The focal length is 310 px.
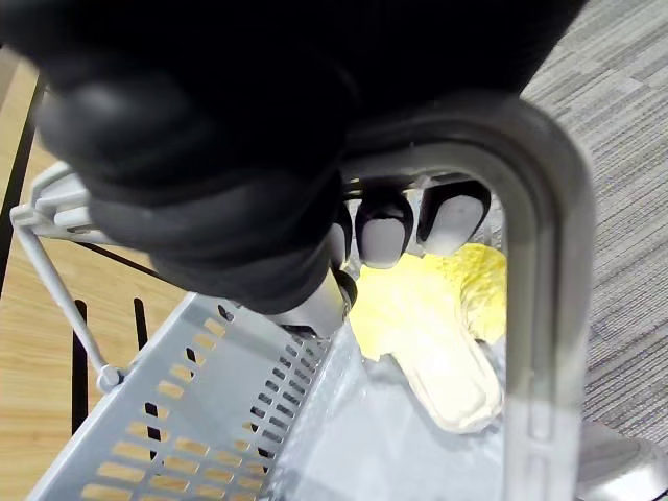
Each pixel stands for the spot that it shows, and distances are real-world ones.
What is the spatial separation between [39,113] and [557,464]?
11.6 cm

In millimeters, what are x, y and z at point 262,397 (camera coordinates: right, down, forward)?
(-58, 123, 288)

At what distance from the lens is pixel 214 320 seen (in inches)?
9.65

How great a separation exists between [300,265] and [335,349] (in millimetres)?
288

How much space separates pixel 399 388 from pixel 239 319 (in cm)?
16.1

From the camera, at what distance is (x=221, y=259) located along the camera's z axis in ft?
0.199

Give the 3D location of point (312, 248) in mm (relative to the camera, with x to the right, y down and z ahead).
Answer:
(-3, -3, 71)

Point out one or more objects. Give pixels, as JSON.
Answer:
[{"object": "yellow leafy cabbage", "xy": [444, 325]}]

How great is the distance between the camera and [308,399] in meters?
0.325

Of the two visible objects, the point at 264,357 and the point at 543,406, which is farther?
the point at 264,357

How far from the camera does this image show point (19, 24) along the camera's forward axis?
3.5 cm

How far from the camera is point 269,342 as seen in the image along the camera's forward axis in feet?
0.948

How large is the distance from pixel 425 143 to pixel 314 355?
0.979 feet

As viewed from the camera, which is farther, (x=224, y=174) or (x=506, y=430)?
(x=506, y=430)

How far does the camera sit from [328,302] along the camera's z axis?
9.4cm

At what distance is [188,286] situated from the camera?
0.072 meters

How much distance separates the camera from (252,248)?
6.1cm

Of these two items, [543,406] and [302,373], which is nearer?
[543,406]
